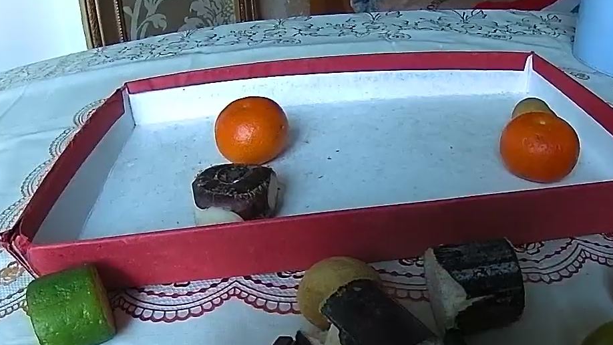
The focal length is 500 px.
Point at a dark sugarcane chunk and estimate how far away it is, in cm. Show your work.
Position in the image: (476, 291)
Endpoints: (468, 243), (482, 329)
Span in pixels = √((482 - 468)² + (329 - 243)²) = 87 px
Physical span ≈ 3.1 cm
Depth = focal length · physical span / span in pixels = 500 · 3.1 / 87 = 17.8 cm
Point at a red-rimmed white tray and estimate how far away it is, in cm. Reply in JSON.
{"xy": [391, 168], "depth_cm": 27.9}
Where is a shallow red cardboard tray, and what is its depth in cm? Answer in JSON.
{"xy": [287, 243], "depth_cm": 19.6}
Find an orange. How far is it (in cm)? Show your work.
Position in the image: (254, 126)
Endpoints: (214, 130), (288, 130)
Span in pixels = 288 - 214 = 74 px
Physical span ≈ 4.2 cm
Depth = focal length · physical span / span in pixels = 500 · 4.2 / 74 = 28.4 cm
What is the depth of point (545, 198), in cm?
20.5
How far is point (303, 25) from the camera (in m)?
0.574
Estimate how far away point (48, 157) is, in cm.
31.0
